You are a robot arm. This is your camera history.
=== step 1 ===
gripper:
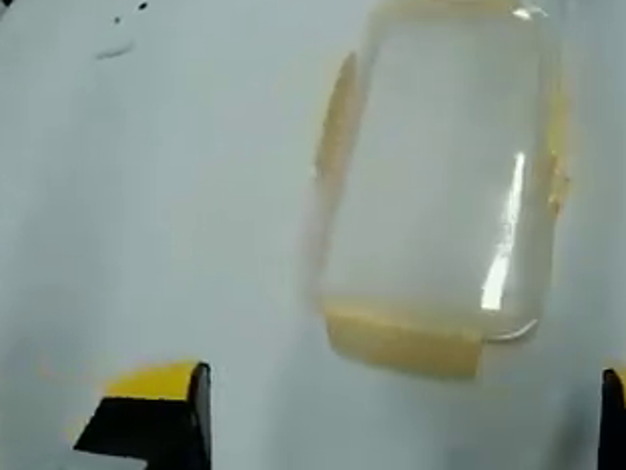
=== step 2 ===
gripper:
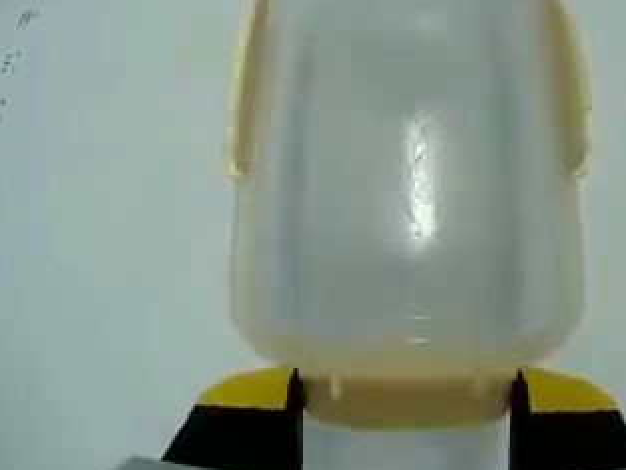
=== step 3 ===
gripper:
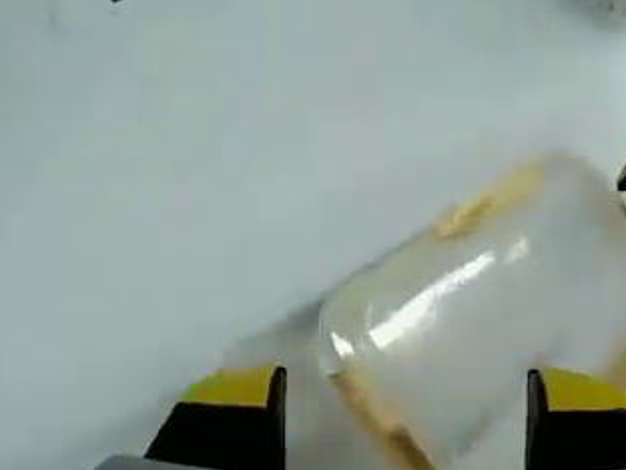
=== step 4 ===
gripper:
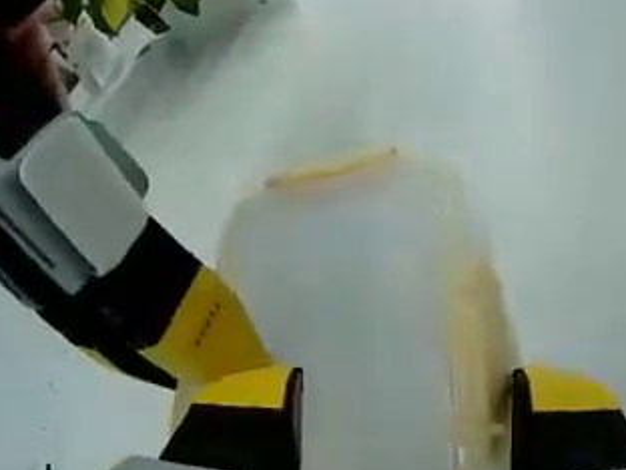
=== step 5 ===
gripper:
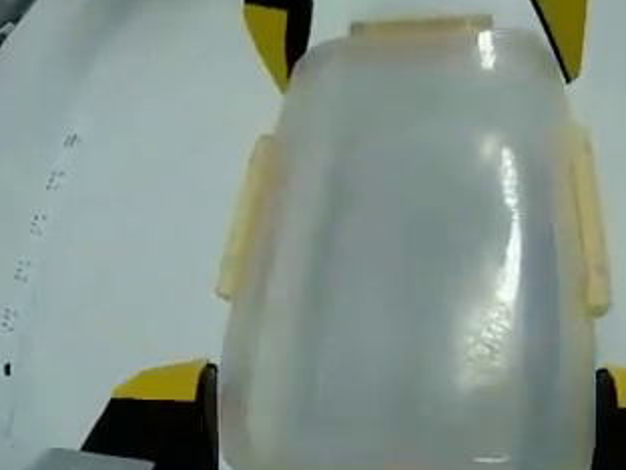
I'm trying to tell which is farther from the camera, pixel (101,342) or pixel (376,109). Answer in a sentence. Pixel (101,342) is the more distant one.
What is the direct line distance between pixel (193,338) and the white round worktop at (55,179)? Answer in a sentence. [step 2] I get 5.6 inches.
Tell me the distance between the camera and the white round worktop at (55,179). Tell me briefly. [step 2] 9.6 inches or so.
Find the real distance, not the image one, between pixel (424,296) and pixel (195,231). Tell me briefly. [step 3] roughly 5.1 inches
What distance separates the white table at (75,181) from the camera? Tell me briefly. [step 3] 8.5 inches.
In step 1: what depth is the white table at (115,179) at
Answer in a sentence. The camera is 11.1 inches from the white table at (115,179).
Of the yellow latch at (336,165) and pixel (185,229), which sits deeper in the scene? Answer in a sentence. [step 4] Pixel (185,229) sits farther back.
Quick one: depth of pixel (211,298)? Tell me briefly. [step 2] Approximately 8.3 inches.
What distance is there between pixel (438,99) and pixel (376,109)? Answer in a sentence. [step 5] My estimate is 0.9 inches.
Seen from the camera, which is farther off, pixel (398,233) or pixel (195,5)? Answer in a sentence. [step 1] It would be pixel (195,5).
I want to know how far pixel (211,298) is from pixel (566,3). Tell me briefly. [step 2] 10.1 inches
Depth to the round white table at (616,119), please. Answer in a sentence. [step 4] I'd estimate 7.6 inches.
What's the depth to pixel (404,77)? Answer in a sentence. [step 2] It's 6.3 inches away.
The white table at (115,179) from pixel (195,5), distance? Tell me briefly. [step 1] Estimated: 6.3 inches.
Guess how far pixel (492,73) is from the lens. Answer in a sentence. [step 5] I'd estimate 5.2 inches.
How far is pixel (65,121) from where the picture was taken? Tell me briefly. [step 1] 13.4 inches, roughly.
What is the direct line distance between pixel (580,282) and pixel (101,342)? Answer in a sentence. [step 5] It's about 10.4 inches.
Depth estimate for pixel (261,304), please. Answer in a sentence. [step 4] Its depth is about 10.3 inches.
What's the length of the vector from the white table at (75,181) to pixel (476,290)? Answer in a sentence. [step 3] It's about 9.5 inches.
